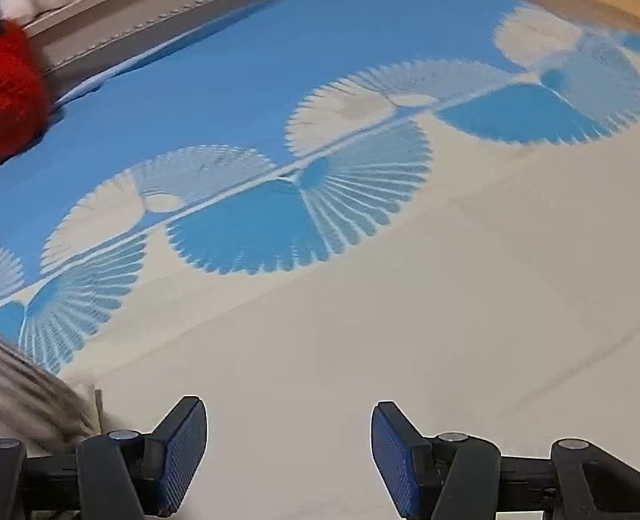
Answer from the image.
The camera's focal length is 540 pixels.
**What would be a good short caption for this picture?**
Gripper above fan-patterned fabric

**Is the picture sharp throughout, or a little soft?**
A little soft

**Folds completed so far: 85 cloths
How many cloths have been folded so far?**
So far, 85 cloths have been folded.

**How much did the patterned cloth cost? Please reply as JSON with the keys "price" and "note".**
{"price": null, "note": "The photo doesn't show what the cloth cost."}

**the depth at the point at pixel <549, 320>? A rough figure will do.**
From the lens, the point at pixel <549, 320> is about 31 cm away.

